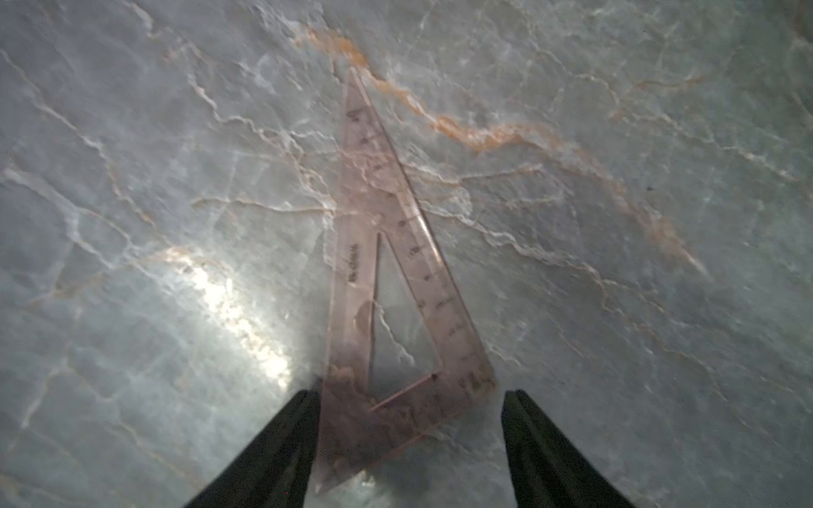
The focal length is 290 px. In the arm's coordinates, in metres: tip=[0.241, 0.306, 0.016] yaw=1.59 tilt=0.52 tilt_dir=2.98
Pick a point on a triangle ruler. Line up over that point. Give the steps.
Triangle ruler: pixel (368, 427)
Where the gripper would land: (408, 401)
Offset right in the image ≈ -0.014 m
Offset up in the image ≈ -0.008 m
Image right, in the arm's axes = (cos(yaw), sin(yaw)) = (cos(1.59), sin(1.59)) = (-0.019, 1.000)
Image up, in the arm's axes = (-sin(yaw), cos(yaw)) = (-1.000, -0.019)
Move = offset right × image right + offset up × image up = -0.014 × (-0.019, 1.000) + (-0.008) × (-1.000, -0.019) = (0.008, -0.014) m
Goal = tip + move = (0.241, 0.306) + (0.008, -0.014) = (0.249, 0.292) m
Length of the move = √(0.008² + (-0.014)²) = 0.016 m
Already lined up (within 0.02 m)? 0.016 < 0.02, so yes
